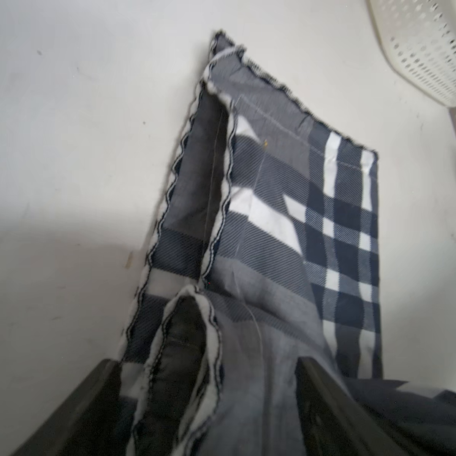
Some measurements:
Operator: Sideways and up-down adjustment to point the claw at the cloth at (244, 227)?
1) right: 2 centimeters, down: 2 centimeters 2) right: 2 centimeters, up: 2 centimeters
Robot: 2
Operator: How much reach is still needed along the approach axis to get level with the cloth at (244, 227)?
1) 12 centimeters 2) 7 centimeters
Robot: 2
